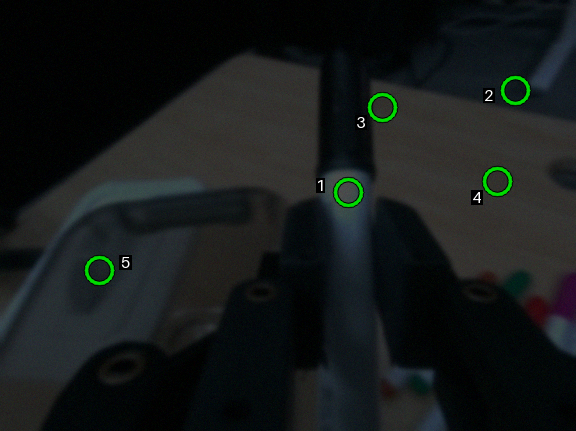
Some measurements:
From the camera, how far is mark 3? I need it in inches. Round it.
Approximately 20 inches.

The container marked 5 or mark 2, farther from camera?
Mark 2.

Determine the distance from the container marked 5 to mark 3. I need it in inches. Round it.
Approximately 15 inches.

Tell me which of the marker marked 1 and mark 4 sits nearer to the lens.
The marker marked 1.

